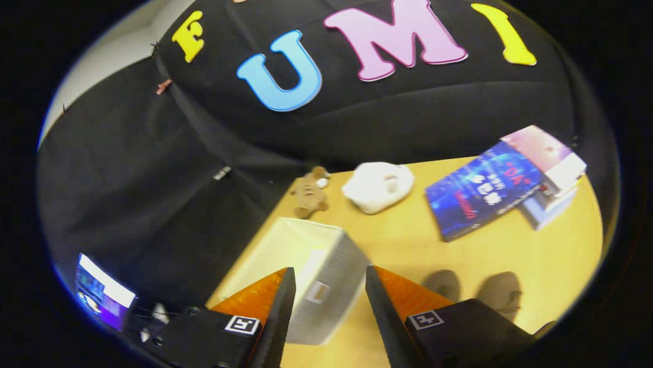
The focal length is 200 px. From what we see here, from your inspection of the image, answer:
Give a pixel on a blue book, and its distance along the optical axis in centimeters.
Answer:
[480, 195], 33.9 centimeters

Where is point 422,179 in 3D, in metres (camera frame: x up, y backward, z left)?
(0.017, -0.560, -0.291)

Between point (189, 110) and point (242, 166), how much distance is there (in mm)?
535

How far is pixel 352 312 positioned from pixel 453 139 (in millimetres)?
662

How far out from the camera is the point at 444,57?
15.51 inches

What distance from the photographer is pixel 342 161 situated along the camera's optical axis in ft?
2.780

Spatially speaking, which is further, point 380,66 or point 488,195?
point 380,66

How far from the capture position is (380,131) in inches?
26.43

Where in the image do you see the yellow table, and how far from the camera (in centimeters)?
[397,235], 45.6 centimeters

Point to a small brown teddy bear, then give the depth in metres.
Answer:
(311, 192), 0.699 metres

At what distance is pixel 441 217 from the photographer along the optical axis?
38.7 centimetres

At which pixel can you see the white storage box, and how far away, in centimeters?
(324, 265), 29.1 centimeters

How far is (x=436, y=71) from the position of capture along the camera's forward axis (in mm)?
439

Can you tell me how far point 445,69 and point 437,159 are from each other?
0.375 meters

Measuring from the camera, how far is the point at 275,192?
119.4 centimetres

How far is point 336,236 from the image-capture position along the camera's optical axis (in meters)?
0.321

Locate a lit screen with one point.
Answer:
[101,293]

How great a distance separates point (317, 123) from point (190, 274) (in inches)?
41.77

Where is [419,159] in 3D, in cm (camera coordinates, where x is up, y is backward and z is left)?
(10.8, -68.8, -34.6)

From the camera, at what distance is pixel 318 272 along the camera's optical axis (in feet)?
0.916

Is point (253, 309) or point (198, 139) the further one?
point (198, 139)

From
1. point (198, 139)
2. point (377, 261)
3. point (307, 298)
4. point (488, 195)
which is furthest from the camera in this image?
point (198, 139)
